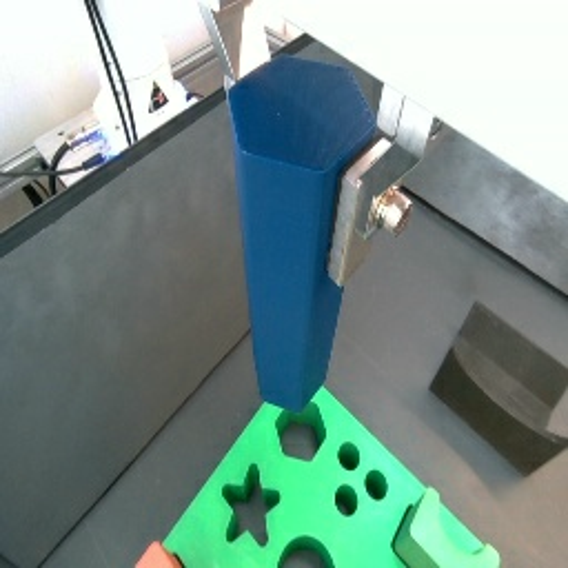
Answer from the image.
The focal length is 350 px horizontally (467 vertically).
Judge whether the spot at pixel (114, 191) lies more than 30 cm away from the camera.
Yes
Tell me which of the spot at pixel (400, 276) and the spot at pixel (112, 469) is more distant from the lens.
The spot at pixel (400, 276)
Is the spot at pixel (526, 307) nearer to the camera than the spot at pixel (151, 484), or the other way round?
The spot at pixel (151, 484)
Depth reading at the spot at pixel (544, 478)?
37.8 cm
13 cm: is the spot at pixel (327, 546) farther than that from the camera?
Yes
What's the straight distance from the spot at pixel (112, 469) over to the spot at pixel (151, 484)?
4.5 cm
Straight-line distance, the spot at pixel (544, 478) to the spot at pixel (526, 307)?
18.2 cm
